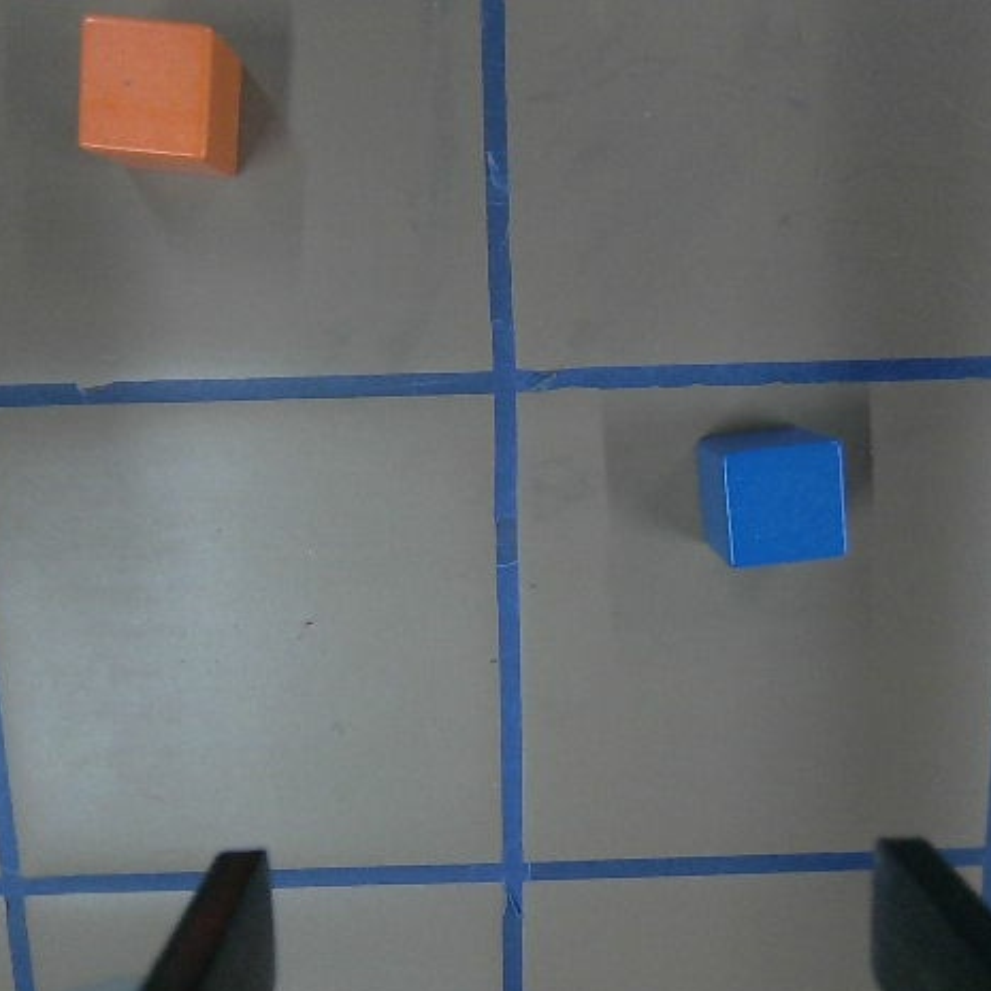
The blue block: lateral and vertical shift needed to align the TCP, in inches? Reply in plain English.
Approximately 4.0 in right and 1.2 in up.
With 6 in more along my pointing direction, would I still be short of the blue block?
yes
